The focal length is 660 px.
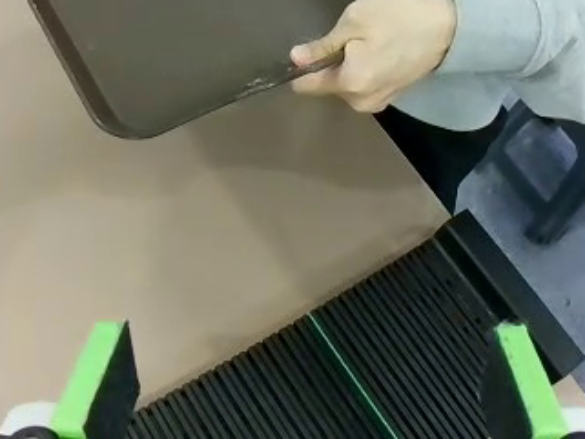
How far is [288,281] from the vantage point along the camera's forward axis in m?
0.60

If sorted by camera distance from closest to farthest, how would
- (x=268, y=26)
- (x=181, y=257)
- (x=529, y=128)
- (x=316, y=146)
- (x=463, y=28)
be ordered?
(x=463, y=28)
(x=268, y=26)
(x=181, y=257)
(x=316, y=146)
(x=529, y=128)

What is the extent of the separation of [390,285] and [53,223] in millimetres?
323

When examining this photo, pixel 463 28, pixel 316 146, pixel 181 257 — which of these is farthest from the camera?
pixel 316 146

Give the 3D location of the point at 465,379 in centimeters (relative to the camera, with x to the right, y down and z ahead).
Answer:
(15.1, 14.3, 55.1)

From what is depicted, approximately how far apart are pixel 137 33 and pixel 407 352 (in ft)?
1.14

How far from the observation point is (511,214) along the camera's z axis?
64.65 inches

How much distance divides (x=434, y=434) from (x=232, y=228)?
26.4 centimetres

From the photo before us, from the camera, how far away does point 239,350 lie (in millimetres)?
566

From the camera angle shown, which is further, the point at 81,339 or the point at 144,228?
the point at 144,228

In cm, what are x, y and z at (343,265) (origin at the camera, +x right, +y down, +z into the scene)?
(4.8, 4.3, 61.0)

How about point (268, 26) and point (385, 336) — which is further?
point (385, 336)

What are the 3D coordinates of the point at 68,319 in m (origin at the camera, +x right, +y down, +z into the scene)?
(-0.201, 0.093, 0.561)

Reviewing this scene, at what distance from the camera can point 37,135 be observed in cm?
64.1

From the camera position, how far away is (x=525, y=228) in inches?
64.05

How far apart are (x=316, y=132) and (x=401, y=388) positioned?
279 mm

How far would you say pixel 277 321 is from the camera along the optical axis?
580 mm

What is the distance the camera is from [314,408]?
1.741ft

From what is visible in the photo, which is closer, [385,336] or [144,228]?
[385,336]

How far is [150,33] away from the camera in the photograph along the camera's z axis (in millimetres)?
475

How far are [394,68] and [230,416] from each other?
0.30 m

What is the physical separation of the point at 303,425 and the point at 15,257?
1.003 feet

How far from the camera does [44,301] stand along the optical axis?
566mm
